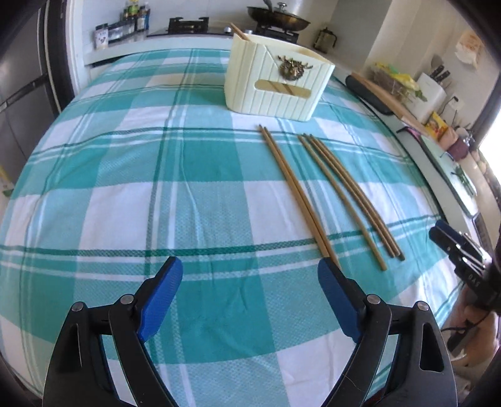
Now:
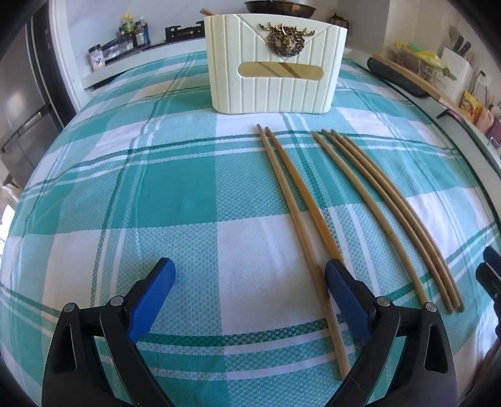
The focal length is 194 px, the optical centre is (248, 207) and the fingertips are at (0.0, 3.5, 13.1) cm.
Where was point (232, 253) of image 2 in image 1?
[255, 199]
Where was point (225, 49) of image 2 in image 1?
[250, 69]
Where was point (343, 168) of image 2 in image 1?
[316, 160]
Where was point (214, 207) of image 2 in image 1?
[241, 172]
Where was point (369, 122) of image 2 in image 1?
[338, 131]
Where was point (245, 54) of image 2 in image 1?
[262, 74]
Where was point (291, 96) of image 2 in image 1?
[285, 107]
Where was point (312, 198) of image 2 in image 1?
[298, 174]
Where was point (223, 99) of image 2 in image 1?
[238, 102]
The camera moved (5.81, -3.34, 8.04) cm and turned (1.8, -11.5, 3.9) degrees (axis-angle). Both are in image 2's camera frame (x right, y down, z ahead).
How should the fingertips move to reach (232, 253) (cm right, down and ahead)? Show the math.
In image 1: (255, 199)
Lens distortion: small
Corrected for the turn = (255, 199) rotated by (-1.8, 11.5, -3.9) degrees = (294, 203)
Shift in x = 294 - 232 = 62 px
Pixels from centre = 294 - 248 = 46 px
Depth = (focal length · move right - pixels from centre · move ahead) / shift = (194 · 5.81 - 46 · 8.04) / 62 = (1127.14 - 369.84) / 62 = 757.3 / 62 = 12.2 cm
Right of the camera = (x - centre x) · depth / focal length = (232 - 248) · 12.2 / 194 = -1.0 cm
Down from the camera = (y - centre y) · depth / focal length = (253 - 207) · 12.2 / 194 = 2.9 cm
Offset = (right, down, depth) - fingertips = (-1.0, 2.9, 12.2) - (0.0, 3.5, 13.1) = (-1.0, -0.6, -0.9) cm
Between the fingers? yes
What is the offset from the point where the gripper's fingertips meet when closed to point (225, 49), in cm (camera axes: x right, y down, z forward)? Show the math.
In image 1: (250, 69)
Lens distortion: too large to triangulate
Depth by eye ≈ 14.7 cm
Right of the camera ≈ -2.3 cm
Down from the camera ≈ -15.9 cm
Offset = (right, down, depth) - fingertips = (-2.3, -15.9, 14.7) - (0.0, 3.5, 13.1) = (-2.3, -19.4, 1.6) cm
Between the fingers? no
